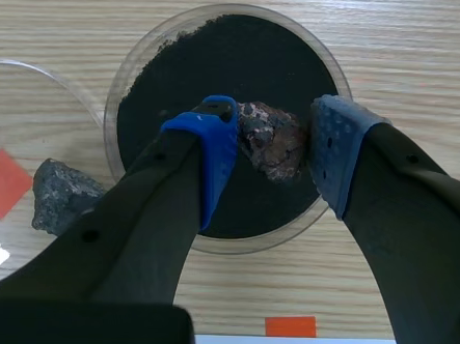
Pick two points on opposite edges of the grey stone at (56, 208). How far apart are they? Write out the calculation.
Physical size ≈ 2.3 cm
Edges: (45, 231), (76, 170)
Size in pixels = √((76 − 45)² + (231 − 170)²) = 68 px
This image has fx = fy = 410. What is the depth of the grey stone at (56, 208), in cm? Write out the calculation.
Depth = focal length × physical size ÷ size in pixels = 410 × 2.3 ÷ 68 = 13.9 cm
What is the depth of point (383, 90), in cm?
16.2
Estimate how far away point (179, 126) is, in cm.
11.9
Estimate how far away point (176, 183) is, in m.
0.100
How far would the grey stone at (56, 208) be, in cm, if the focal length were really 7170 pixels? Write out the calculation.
Depth = focal length × physical size ÷ size in pixels = 7170 × 2.3 ÷ 68 = 242.5 cm
